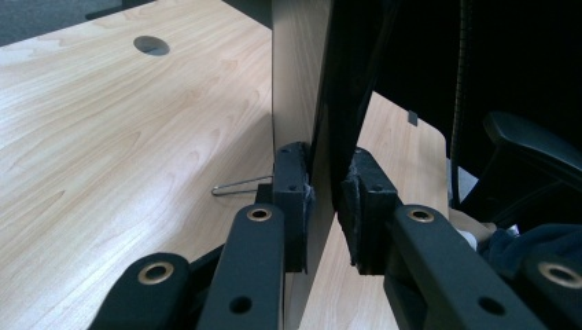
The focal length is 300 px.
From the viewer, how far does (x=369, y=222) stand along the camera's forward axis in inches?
3.08

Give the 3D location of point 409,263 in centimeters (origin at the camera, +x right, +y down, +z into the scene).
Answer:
(2.5, 2.1, 6.3)

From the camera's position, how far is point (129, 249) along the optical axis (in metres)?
0.254

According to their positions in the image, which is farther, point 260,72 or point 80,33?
point 260,72

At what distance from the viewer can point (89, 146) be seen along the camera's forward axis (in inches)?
11.82

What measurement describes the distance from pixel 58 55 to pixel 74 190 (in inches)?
7.87

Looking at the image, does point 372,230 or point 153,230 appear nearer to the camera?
point 372,230

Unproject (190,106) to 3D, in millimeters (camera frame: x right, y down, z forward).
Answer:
(-132, -77, 389)

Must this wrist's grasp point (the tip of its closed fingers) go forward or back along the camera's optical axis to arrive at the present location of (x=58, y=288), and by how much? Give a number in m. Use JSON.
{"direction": "forward", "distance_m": 0.108}

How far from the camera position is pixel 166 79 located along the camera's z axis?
0.405 metres

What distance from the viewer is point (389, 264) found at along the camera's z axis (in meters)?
0.078

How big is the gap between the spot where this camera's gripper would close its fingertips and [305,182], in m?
0.024

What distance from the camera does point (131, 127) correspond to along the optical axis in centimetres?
33.4

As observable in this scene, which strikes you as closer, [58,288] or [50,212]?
[58,288]

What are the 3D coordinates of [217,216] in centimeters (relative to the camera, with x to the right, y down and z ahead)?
(-7.5, 5.2, 30.5)

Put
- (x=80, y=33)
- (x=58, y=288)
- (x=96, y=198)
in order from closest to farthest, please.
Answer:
(x=58, y=288), (x=96, y=198), (x=80, y=33)

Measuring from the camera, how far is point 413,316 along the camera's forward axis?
6.3 cm

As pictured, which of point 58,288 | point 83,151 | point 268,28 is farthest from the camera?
point 268,28

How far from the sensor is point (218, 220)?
30.4 cm

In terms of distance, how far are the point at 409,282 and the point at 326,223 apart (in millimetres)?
36

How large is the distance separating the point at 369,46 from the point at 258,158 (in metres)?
0.317

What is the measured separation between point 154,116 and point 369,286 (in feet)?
1.036

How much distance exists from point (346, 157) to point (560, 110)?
0.817m

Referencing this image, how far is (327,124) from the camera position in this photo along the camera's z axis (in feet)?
0.264

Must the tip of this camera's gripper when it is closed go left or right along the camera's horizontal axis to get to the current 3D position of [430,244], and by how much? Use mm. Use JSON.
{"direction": "right", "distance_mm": 20}

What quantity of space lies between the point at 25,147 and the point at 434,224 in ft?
1.142

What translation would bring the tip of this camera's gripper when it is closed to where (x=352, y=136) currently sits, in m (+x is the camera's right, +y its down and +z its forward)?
(0.007, -0.010, -0.030)
